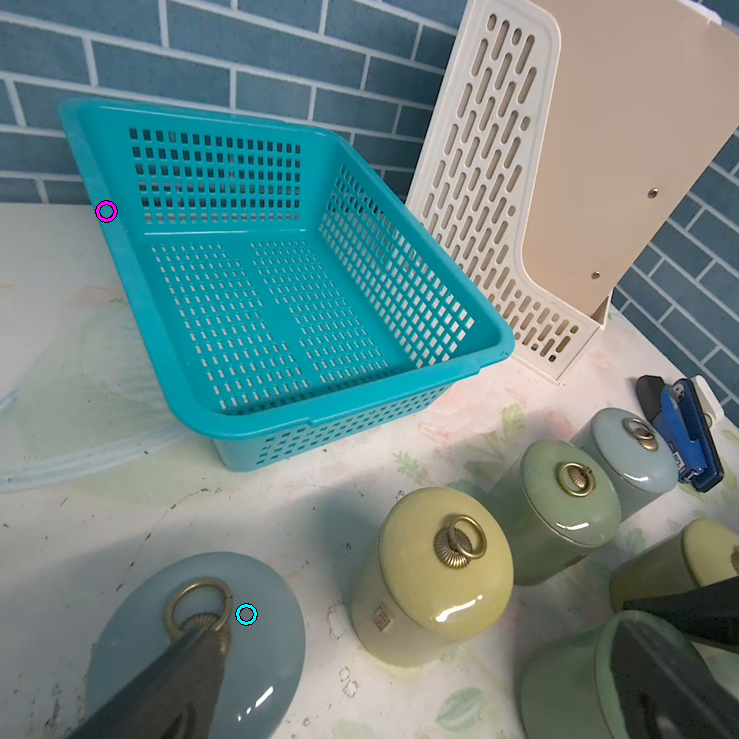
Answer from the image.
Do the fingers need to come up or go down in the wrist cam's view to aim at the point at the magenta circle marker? up
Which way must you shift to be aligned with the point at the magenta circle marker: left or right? left
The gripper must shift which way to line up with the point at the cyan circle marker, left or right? left
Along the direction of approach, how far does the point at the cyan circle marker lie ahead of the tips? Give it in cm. 5.4 centimetres
